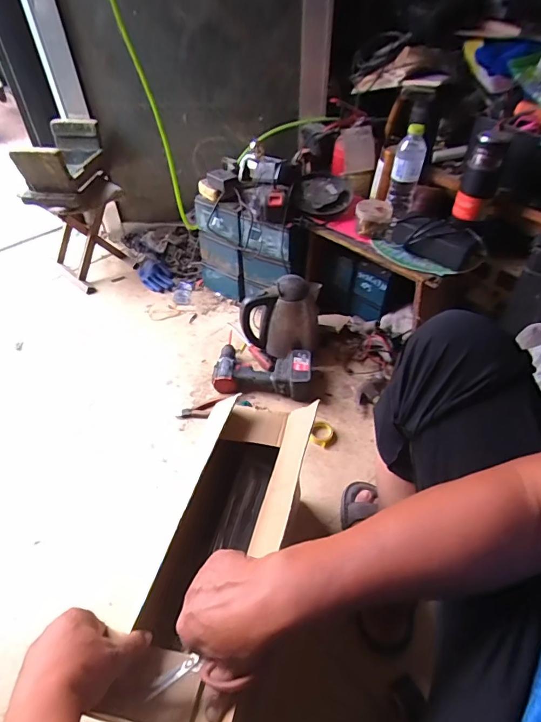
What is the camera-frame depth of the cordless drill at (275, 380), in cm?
107.4
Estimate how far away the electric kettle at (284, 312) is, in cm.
109.0
